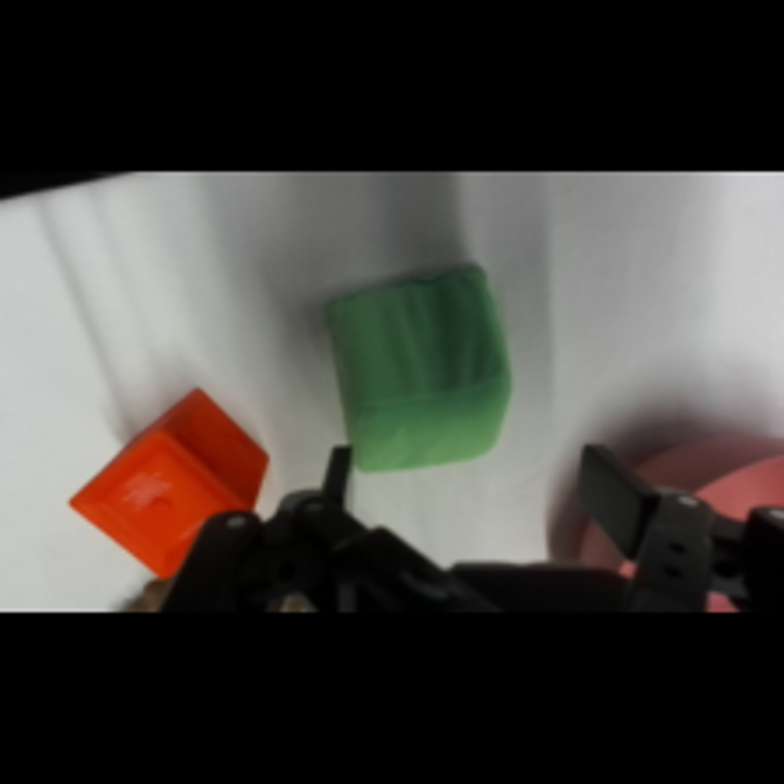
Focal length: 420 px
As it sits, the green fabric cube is 0.047 meters tall.
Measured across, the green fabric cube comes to 0.075 meters.
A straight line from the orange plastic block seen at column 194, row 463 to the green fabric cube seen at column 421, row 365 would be 0.107 meters long.
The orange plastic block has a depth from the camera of 0.181 meters.
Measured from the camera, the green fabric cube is 0.187 meters away.
